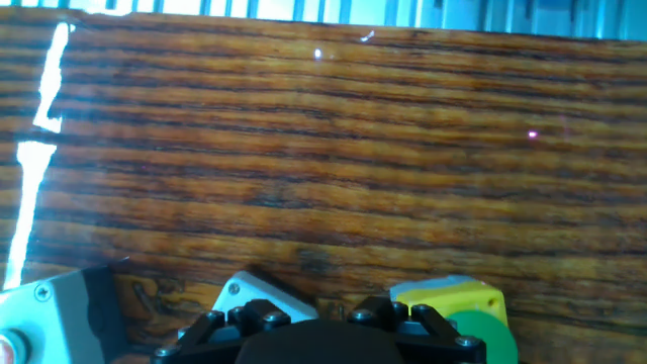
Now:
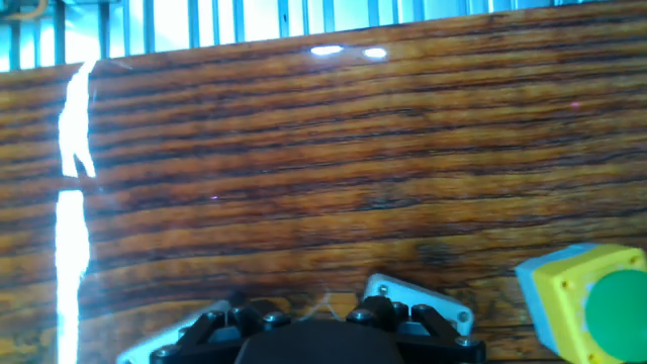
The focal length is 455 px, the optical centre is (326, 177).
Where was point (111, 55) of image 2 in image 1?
[25, 3]
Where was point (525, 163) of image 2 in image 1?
[421, 185]
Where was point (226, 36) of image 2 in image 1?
[145, 4]
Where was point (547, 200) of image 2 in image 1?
[435, 227]
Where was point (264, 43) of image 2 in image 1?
[182, 18]
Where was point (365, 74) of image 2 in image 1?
[279, 67]
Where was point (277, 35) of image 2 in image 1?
[196, 11]
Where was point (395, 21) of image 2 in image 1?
[319, 20]
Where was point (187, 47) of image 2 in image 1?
[102, 7]
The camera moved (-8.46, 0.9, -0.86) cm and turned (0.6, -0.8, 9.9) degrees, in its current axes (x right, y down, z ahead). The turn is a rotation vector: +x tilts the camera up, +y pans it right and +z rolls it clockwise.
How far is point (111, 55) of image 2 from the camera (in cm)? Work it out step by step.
Same point in image 1: (25, 3)
Lens distortion: small
Without the rotation = (25, 3) rotated by (-0.6, 0.8, -9.9) degrees = (10, 63)
Disparity in x = 10 - 111 = -101 px
Pixels from centre = 10 - 326 = -316 px
Depth = (focal length × move right - pixels from centre × move ahead) / disparity = (455 × (-8.46) - (-316) × (-0.86)) / (-101) = (-3849.3 - 271.76) / (-101) = -4121.06 / (-101) = 40.8 cm
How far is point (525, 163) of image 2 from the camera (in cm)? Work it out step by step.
Same point in image 1: (421, 185)
Lens distortion: small
Without the rotation = (421, 185) rotated by (-0.6, 0.8, -9.9) degrees = (428, 173)
Disparity in x = 428 - 525 = -97 px
Pixels from centre = 428 - 326 = 102 px
Depth = (focal length × move right - pixels from centre × move ahead) / disparity = (455 × (-8.46) - 102 × (-0.86)) / (-97) = (-3849.3 - (-87.72)) / (-97) = -3761.58 / (-97) = 38.8 cm
